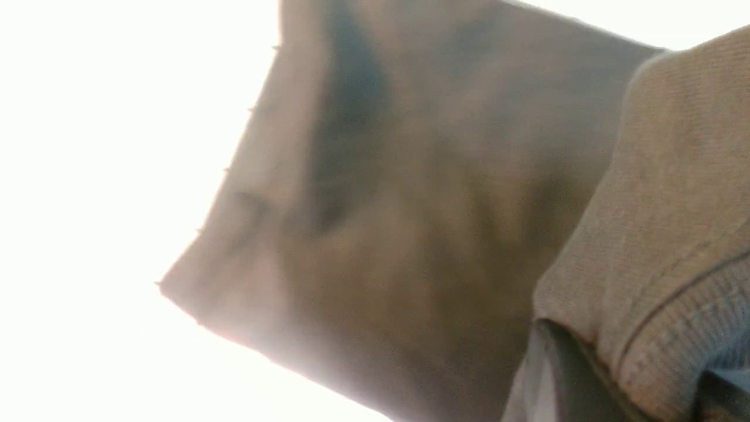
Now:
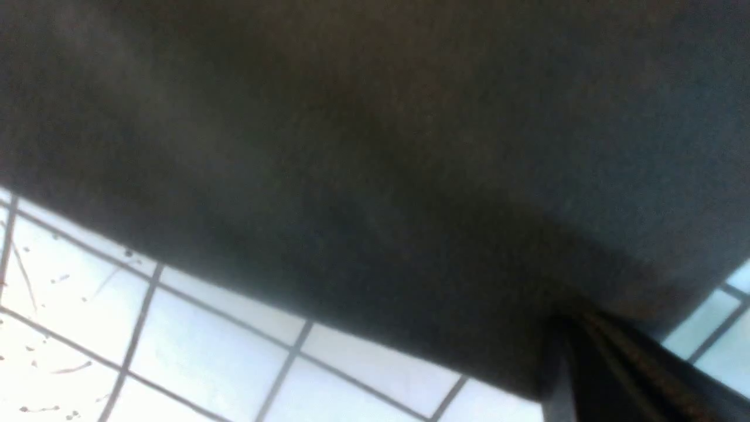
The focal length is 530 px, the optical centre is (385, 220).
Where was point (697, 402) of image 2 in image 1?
on the gripper
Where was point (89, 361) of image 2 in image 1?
out of view
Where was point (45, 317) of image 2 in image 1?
out of view
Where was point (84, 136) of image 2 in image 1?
out of view
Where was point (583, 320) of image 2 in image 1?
on the gripper
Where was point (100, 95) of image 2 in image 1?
out of view
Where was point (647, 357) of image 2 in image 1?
on the gripper
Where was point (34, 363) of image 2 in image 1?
out of view
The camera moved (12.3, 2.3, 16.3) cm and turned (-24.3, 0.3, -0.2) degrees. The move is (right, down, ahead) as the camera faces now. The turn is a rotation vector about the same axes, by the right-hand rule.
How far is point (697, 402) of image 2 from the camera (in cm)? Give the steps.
Same point in image 1: it moves with the camera, so can't triangulate
Depth: about 7.7 cm
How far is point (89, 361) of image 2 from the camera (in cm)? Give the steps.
Same point in image 1: out of view, so can't triangulate
Depth: about 16.3 cm
